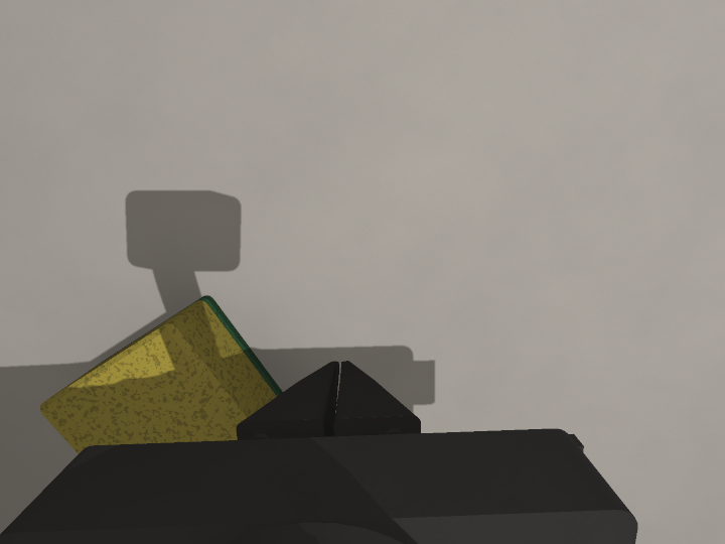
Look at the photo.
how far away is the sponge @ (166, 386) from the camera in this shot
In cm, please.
about 15.0 cm
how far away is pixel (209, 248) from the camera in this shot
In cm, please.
about 17.5 cm
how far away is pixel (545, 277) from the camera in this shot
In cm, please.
about 17.5 cm
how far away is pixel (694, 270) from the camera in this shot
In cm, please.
about 17.2 cm
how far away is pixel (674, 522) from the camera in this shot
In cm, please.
about 20.3 cm
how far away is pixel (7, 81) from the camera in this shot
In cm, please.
about 16.1 cm
